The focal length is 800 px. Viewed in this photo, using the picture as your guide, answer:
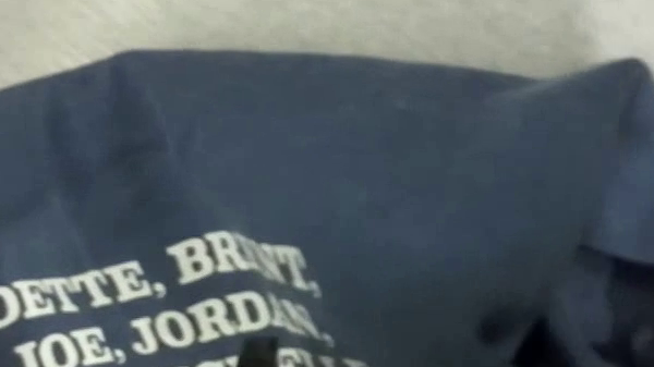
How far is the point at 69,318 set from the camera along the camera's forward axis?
7.55 inches

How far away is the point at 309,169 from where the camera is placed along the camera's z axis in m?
0.16

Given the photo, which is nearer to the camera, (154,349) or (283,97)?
(283,97)

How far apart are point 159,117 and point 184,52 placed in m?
0.01

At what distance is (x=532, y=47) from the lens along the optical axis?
172 millimetres

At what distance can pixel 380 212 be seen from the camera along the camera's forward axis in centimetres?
15.7

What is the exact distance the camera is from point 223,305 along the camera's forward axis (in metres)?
0.18

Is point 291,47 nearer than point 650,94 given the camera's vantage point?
No

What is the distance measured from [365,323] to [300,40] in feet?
0.21

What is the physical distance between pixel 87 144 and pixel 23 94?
0.02 meters

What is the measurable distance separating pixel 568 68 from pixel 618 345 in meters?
0.06

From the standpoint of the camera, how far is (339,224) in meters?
0.16

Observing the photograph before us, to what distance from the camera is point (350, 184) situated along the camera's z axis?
159 millimetres

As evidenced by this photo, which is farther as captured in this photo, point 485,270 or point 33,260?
point 33,260

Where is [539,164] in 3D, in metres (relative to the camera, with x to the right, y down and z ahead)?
(0.041, -0.003, 0.155)

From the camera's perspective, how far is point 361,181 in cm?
15.9

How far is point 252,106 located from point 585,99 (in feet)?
0.21

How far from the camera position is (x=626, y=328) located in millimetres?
155

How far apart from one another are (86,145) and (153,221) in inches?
0.85

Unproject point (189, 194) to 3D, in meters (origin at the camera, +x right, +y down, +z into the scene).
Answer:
(-0.029, 0.002, 0.172)

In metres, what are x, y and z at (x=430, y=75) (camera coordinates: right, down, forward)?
(0.021, -0.022, 0.166)
